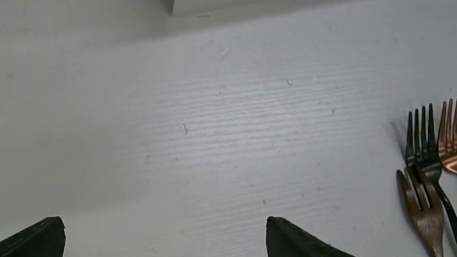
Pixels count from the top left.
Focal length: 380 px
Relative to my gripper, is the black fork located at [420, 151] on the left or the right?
right
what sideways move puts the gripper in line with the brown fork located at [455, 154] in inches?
right 8.9 inches
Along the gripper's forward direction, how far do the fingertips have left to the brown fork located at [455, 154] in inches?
around 4.8 inches
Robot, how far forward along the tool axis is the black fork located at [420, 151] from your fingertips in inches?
around 4.8 inches
